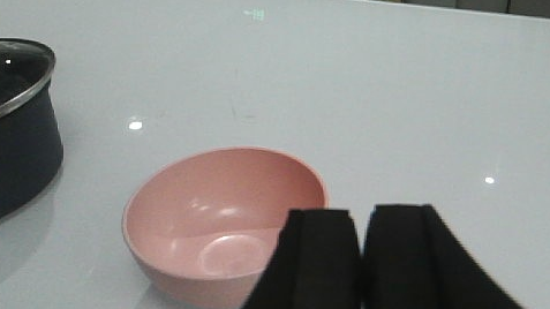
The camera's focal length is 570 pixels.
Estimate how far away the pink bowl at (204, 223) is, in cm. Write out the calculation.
True span ≈ 13.3 cm
Opposite edges: (155, 285), (272, 151)
Apparent span = sqrt((272 - 155)^2 + (285 - 151)^2) = 178 px
Depth = focal length * true span / apparent span = 570 * 13.3 / 178 = 42.6 cm
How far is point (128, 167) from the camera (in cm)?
51.4
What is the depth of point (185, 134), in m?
0.564
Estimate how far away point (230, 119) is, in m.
0.591
